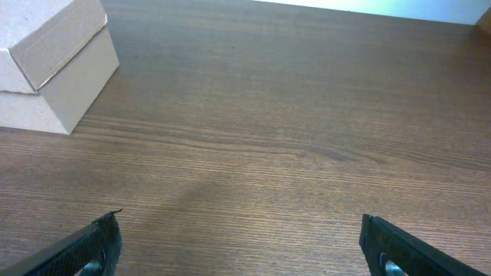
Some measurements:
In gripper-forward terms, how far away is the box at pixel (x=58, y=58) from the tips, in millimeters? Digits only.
166
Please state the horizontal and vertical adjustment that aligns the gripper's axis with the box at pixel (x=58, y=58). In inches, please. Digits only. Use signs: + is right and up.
(-6.8, 1.7)
